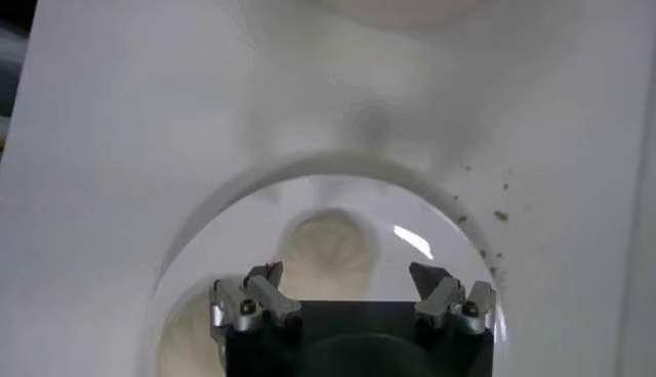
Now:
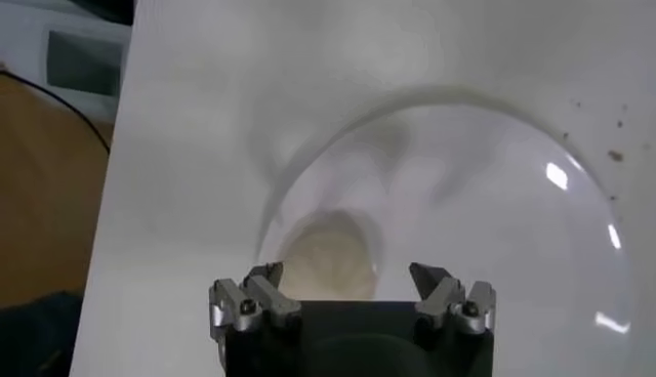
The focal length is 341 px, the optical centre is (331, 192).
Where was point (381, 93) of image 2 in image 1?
[279, 157]
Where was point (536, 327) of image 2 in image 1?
out of view
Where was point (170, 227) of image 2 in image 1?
[56, 294]
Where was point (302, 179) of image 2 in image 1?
[192, 247]
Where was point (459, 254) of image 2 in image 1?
hidden
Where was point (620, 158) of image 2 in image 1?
[505, 218]
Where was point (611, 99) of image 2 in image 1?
[496, 164]
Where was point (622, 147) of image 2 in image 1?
[507, 208]
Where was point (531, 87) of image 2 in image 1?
[424, 152]
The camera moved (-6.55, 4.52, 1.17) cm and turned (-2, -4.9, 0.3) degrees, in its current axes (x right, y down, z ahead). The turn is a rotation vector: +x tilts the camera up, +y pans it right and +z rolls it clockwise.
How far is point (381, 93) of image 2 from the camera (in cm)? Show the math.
In image 1: (279, 157)
Lens distortion: small
Without the rotation = (279, 157) rotated by (2, 4.9, -0.3) degrees = (308, 145)
Parallax in x = 308 − 381 = -73 px
Pixels from centre = 308 − 331 = -23 px
Depth = (focal length × move right − pixels from centre × move ahead) ÷ parallax = (341 × (-6.55) − (-23) × 1.17) ÷ (-73) = (-2233.55 − (-26.91)) ÷ (-73) = -2206.64 ÷ (-73) = 30.2 cm
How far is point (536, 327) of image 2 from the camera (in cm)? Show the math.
In image 1: out of view, so can't triangulate
Estimated depth ≈ 30.3 cm
